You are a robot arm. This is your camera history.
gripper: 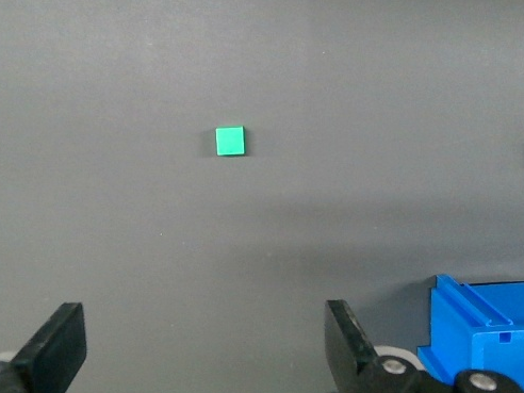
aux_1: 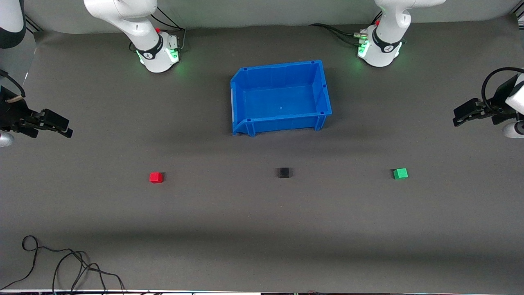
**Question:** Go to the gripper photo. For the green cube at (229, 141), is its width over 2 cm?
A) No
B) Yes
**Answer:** B) Yes

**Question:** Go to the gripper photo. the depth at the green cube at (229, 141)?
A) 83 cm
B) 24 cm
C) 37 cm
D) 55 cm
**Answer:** D) 55 cm

